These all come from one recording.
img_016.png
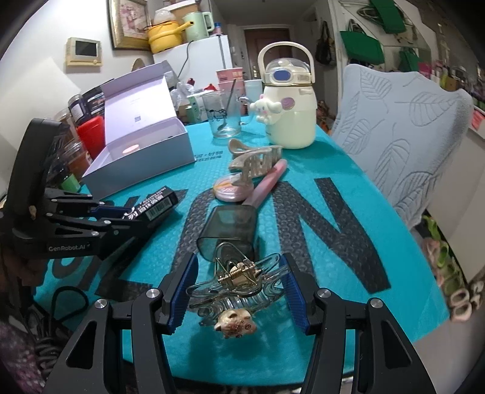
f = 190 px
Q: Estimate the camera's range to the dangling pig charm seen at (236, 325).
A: 80 mm.
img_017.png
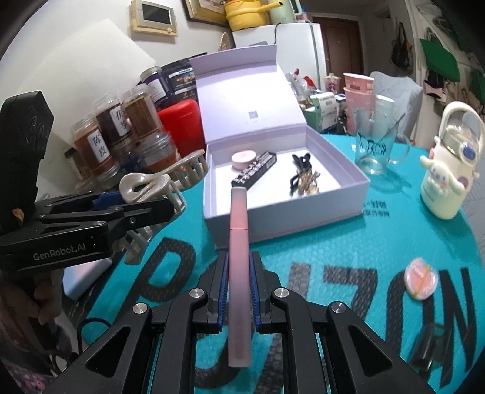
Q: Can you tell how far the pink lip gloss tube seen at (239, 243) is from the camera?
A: 123 mm.
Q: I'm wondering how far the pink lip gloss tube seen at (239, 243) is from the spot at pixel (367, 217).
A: 215 mm.
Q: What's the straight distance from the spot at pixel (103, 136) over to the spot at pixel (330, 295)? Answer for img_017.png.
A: 448 mm.
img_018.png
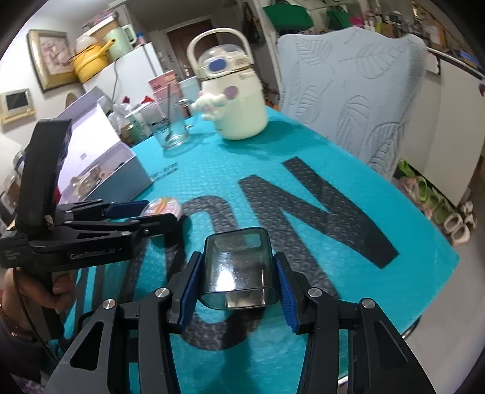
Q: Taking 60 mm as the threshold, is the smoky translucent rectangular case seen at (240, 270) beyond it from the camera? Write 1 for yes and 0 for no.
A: 1
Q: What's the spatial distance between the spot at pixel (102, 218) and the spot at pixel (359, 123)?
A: 406 mm.
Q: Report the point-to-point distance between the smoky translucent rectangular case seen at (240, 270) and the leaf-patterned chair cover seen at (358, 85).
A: 356 mm.
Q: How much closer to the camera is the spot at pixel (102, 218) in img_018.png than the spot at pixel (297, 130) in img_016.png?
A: 110 mm.
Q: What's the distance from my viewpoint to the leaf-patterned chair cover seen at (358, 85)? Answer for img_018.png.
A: 230 mm.
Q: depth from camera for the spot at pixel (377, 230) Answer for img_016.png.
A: 148 mm.
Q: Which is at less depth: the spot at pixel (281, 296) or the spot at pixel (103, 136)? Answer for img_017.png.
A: The spot at pixel (281, 296).
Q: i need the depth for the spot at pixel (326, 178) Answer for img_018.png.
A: 185 mm.
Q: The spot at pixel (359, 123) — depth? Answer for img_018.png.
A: 251 mm.
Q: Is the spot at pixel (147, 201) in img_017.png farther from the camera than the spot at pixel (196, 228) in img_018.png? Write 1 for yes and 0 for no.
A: 0
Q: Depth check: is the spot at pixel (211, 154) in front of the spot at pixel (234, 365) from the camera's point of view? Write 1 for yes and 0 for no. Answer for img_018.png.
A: 0
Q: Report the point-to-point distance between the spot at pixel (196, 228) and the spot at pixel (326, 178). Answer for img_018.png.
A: 150 mm.
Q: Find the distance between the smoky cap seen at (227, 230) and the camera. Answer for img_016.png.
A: 137 mm.
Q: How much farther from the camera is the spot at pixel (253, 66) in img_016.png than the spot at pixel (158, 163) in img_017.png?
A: 2689 mm.
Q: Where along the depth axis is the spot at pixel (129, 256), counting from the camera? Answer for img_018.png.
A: 112 mm.
